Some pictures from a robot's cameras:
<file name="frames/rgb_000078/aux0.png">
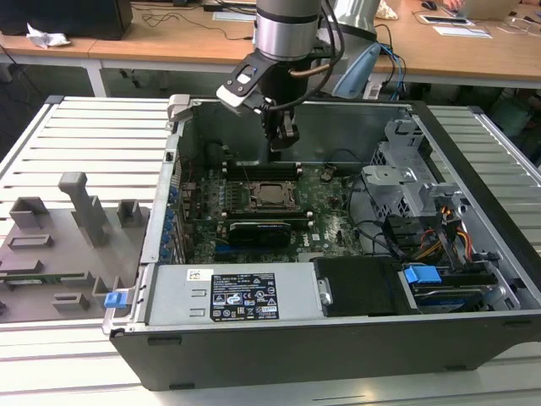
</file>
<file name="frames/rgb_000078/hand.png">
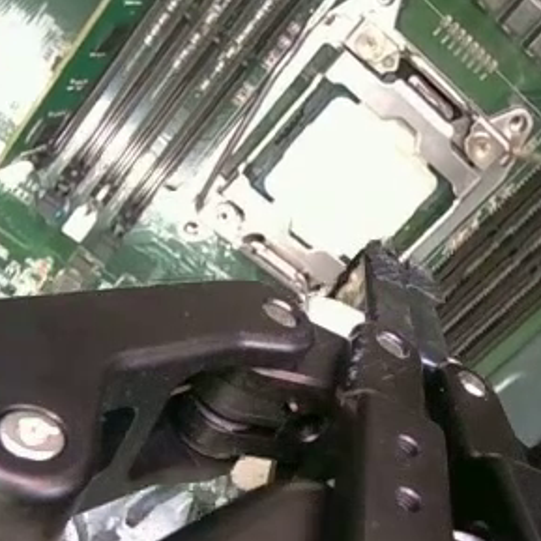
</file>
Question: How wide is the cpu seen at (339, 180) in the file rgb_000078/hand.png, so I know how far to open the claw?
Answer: 4.7 cm

